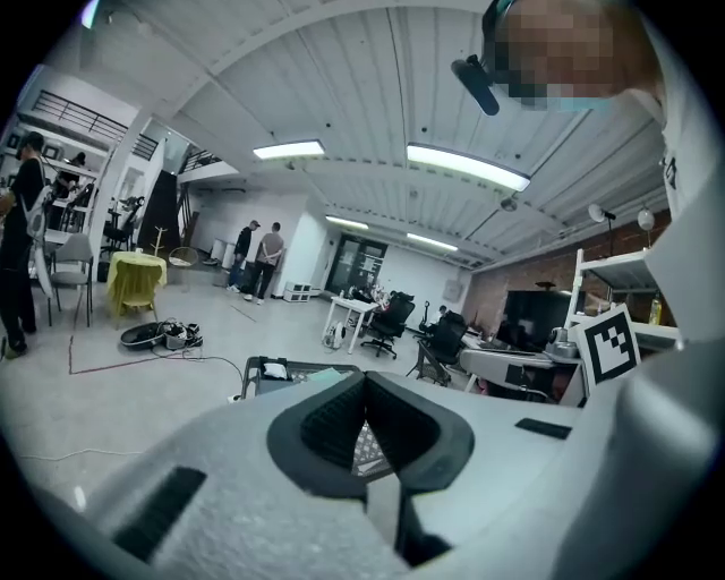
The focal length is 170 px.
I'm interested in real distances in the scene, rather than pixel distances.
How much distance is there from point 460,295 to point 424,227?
7.758ft

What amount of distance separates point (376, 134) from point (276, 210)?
3508 millimetres

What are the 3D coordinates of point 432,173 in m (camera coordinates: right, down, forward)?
(0.968, -1.627, 2.048)

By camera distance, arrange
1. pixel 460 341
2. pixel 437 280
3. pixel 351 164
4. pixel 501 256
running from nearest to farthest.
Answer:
pixel 351 164, pixel 460 341, pixel 501 256, pixel 437 280

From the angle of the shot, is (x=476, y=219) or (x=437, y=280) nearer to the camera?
(x=476, y=219)

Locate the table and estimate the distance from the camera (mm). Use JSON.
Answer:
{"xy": [299, 376], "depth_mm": 745}

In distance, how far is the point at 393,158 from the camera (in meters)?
2.008

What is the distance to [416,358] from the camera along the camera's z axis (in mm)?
3230

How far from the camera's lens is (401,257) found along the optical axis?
5.106 meters

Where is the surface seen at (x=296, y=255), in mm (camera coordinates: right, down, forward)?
(-1765, -883, 4272)

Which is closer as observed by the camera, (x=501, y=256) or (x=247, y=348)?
(x=247, y=348)

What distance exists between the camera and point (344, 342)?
2.946 m

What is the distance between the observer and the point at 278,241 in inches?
128.23

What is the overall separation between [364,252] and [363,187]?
228.3cm

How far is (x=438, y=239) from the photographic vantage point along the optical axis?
3.938 meters

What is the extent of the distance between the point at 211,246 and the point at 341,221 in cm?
452.2

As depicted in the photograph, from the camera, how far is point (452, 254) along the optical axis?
459.1 cm

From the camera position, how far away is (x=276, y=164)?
2.713m
